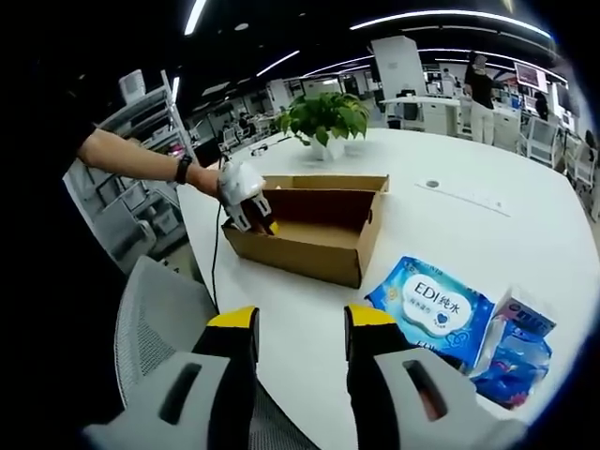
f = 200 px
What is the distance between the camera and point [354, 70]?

Around 446.9 cm.

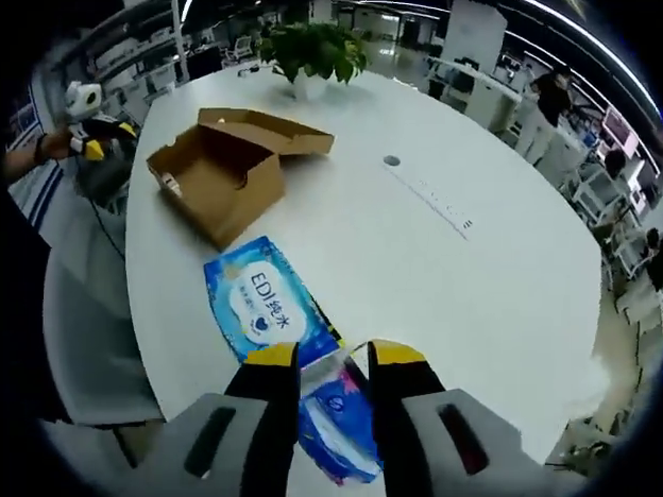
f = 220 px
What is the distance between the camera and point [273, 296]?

Around 25.6 cm.

